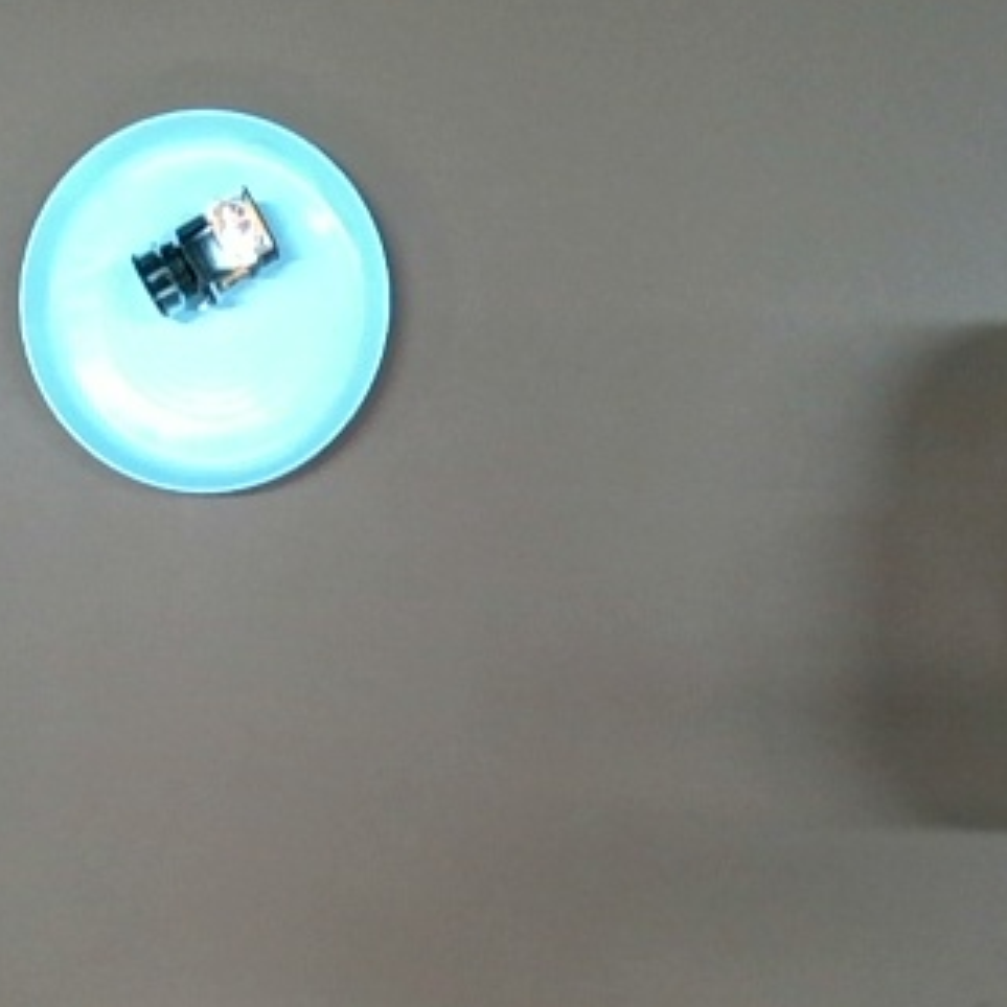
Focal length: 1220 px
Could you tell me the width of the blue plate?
About 183 mm, judging by the image.

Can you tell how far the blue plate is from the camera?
I'd estimate 618 mm.

